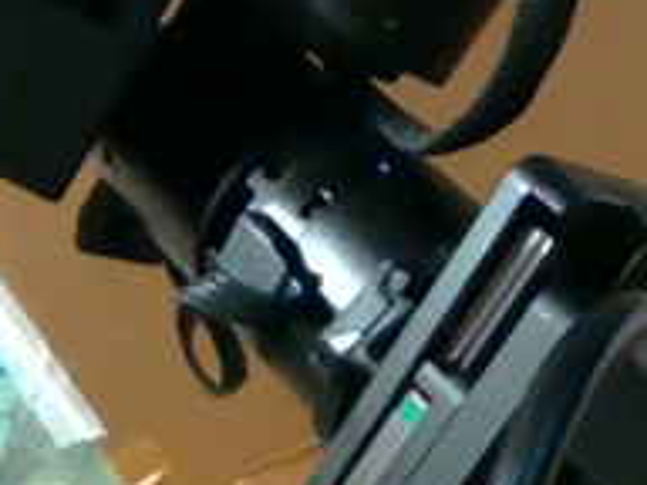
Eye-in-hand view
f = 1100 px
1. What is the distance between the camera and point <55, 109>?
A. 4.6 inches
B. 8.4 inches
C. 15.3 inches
B
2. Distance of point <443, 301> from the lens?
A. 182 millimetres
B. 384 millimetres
A
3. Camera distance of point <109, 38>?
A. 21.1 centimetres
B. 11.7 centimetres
A
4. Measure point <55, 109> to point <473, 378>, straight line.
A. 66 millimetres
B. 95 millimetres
B
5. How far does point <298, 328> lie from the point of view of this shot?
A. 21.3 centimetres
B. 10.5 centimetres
A
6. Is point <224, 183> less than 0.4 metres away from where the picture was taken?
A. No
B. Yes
B
